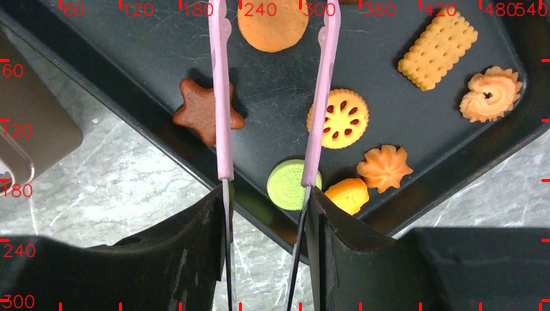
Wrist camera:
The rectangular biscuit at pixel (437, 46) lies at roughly 18.7 cm from the camera.
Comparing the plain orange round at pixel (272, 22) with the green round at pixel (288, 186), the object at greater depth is the green round.
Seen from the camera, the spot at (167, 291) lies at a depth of 6.2 cm.
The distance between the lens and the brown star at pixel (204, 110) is 19.0 cm.
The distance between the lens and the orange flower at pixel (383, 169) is 22.2 cm.
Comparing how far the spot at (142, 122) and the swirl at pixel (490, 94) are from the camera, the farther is the swirl at pixel (490, 94).
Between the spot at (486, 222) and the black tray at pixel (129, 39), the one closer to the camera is the black tray at pixel (129, 39).
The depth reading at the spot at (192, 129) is 20.6 cm.
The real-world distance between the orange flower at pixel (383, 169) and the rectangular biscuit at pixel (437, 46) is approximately 9.4 cm.
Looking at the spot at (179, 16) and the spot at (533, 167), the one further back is the spot at (533, 167).
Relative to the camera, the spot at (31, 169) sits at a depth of 15.8 cm.
